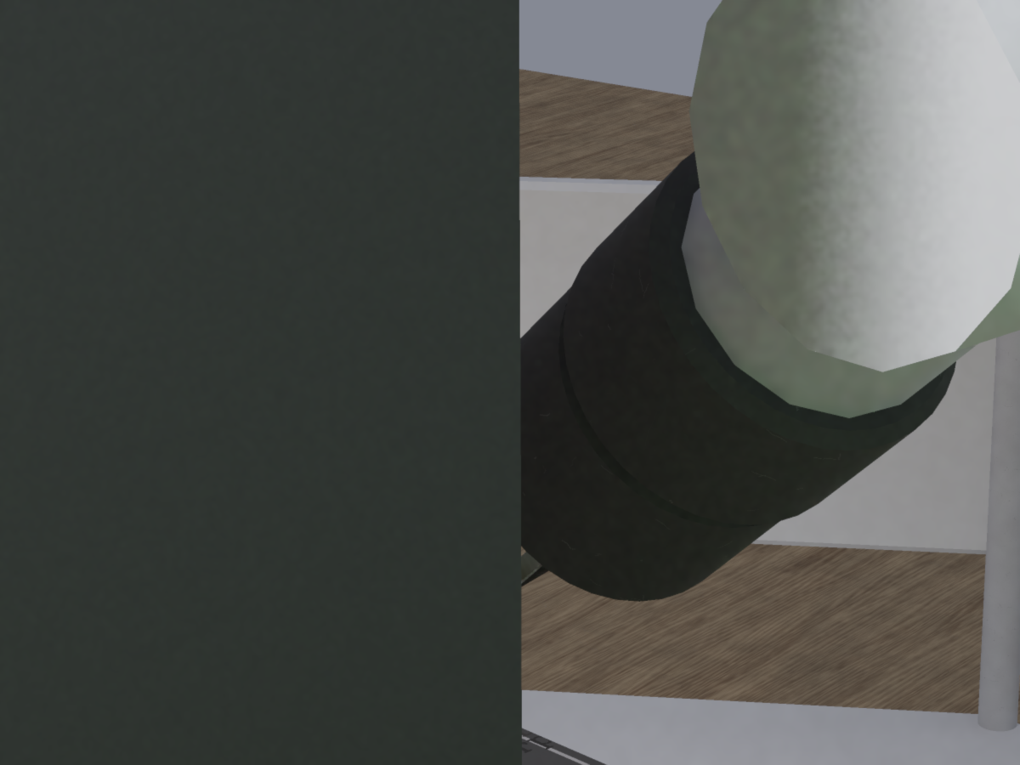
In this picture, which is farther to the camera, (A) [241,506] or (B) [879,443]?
(B) [879,443]

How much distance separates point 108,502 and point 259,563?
2.4cm

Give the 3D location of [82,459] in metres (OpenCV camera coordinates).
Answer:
(-0.053, 0.010, 0.375)

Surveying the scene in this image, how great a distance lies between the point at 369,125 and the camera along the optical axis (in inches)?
15.02

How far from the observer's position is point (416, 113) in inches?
15.13

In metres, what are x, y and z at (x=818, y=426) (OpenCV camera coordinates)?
(0.061, 0.009, 0.594)

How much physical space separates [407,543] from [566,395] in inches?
9.15

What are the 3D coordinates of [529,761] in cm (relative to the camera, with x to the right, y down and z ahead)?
(0.6, 11.8, 93.6)

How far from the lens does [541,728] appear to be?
7.069ft

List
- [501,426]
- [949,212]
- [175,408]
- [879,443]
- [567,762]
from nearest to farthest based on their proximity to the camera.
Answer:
1. [175,408]
2. [501,426]
3. [949,212]
4. [879,443]
5. [567,762]

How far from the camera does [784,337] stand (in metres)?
0.579

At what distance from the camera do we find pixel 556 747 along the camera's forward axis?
0.946m

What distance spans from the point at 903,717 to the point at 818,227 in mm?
1671

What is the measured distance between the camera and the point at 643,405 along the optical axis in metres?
0.607

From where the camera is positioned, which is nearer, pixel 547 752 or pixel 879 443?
pixel 879 443

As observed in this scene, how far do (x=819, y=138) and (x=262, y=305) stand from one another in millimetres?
176

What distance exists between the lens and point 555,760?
937mm

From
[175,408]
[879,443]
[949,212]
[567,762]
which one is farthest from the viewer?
[567,762]

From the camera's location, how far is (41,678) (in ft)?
1.248

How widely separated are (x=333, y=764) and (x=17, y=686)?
0.048 meters

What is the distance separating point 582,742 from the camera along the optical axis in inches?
83.90

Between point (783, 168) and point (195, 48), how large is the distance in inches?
7.59
